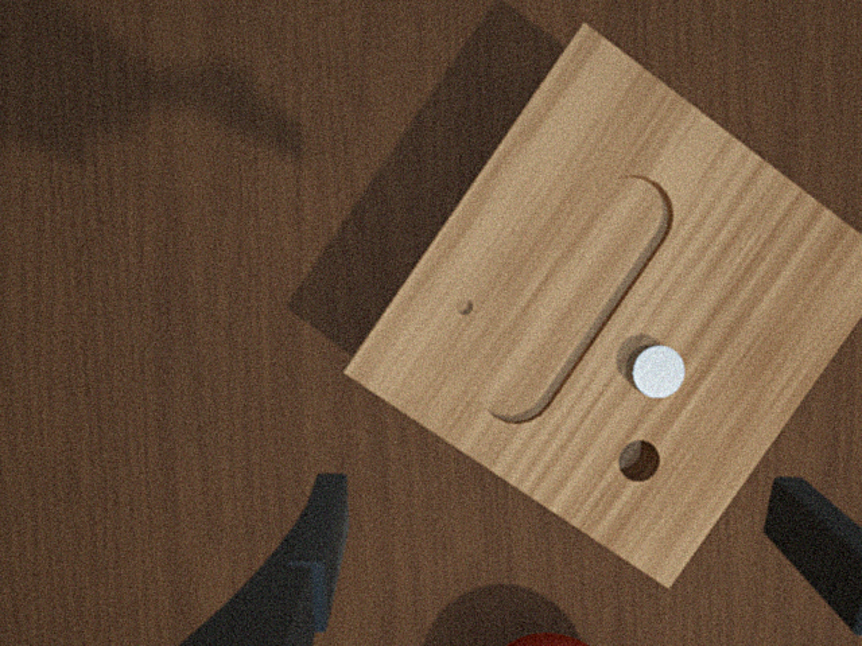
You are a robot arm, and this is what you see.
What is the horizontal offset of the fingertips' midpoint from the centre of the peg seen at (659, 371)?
8.6cm

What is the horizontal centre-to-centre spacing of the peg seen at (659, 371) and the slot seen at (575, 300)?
4.8cm

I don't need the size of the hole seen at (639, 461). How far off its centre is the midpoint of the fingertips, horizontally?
9.1cm

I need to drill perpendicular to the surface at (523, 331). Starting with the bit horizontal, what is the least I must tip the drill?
90 deg

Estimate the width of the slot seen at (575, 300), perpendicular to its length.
3.7cm

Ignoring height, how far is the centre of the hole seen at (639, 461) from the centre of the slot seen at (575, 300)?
8.2cm

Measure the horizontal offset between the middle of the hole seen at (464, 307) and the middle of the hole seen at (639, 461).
11.1cm

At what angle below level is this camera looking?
85 deg

